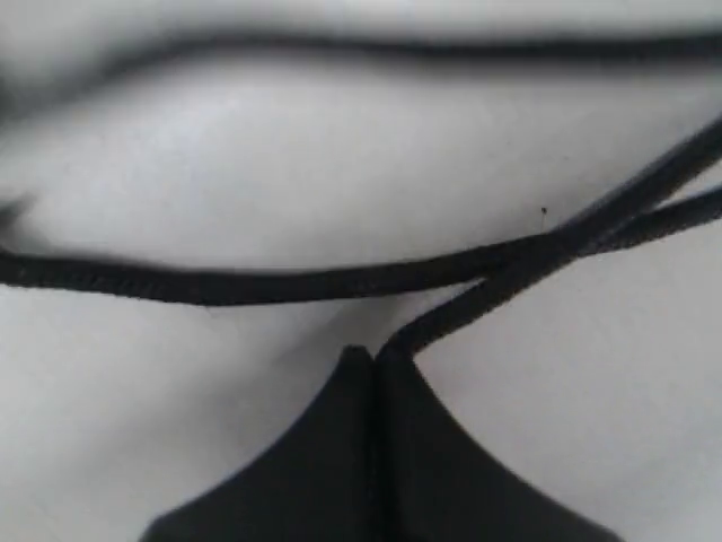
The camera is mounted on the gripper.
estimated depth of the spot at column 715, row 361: 13.9 cm
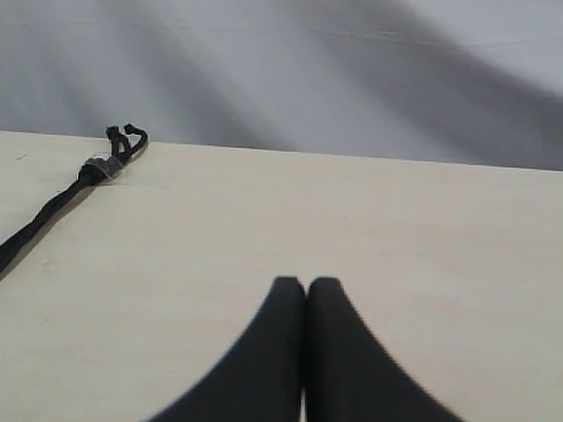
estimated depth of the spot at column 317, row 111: 98.6 cm
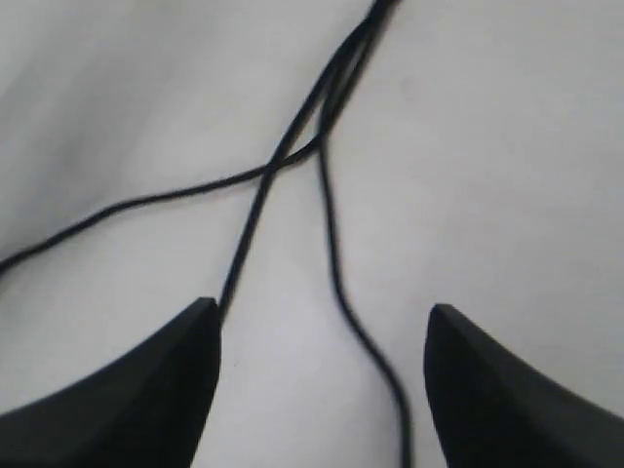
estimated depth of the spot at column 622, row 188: 29.8 cm
